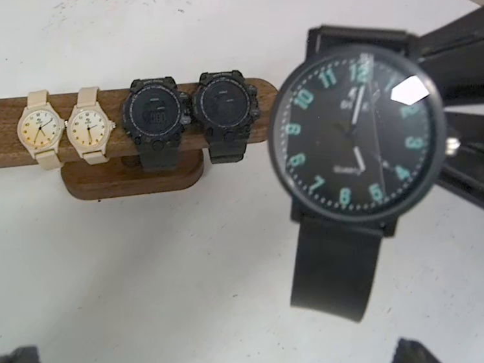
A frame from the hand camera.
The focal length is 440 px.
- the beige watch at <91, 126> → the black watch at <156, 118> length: 5 centimetres.
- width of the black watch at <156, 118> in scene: 5 centimetres.
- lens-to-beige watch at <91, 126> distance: 33 centimetres.
